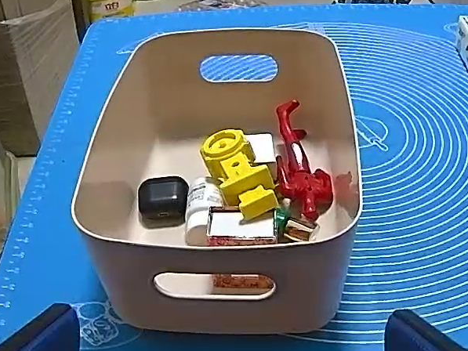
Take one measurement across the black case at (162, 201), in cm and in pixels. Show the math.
True span ~ 4.7 cm
Opposite edges: (137, 204), (188, 198)
Apparent span = sqrt((188 - 137)**2 + (204 - 198)**2) = 51 px
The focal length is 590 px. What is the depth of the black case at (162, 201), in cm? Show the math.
Distance from the camera = focal length * true span / apparent span = 590 * 4.7 / 51 = 54.4 cm
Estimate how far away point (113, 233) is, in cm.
49.3
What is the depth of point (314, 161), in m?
0.604
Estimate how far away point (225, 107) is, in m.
0.635
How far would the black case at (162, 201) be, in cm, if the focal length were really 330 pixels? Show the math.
Distance from the camera = focal length * true span / apparent span = 330 * 4.7 / 51 = 30.4 cm
